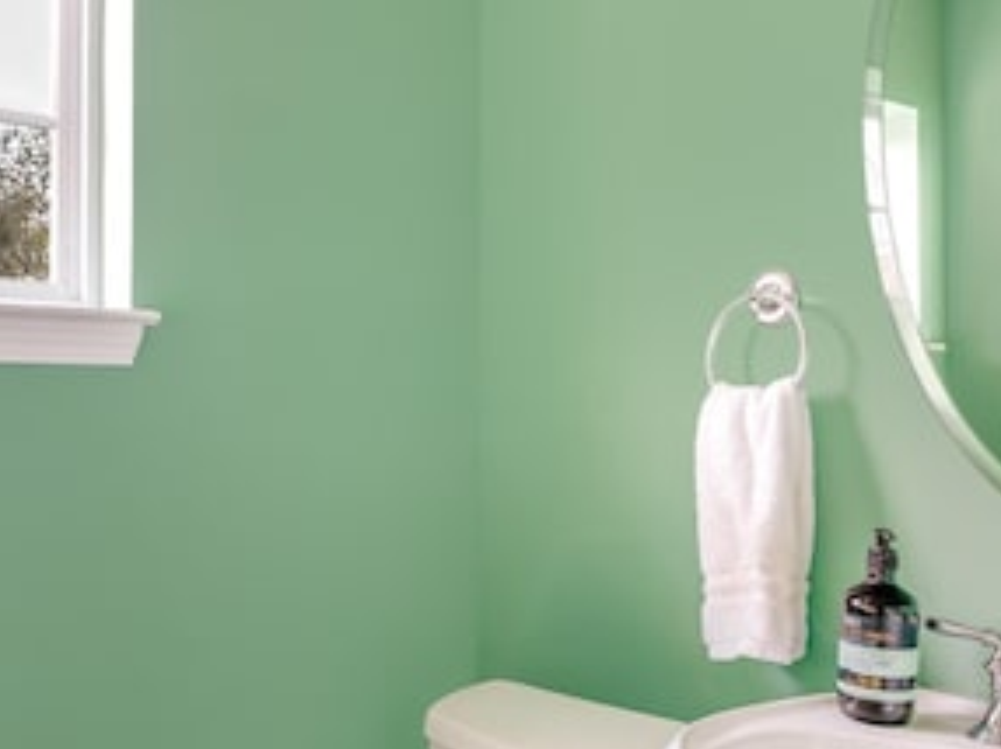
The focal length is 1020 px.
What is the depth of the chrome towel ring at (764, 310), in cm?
130.0
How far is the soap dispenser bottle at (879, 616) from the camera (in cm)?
107.1
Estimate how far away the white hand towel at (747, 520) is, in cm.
122.5
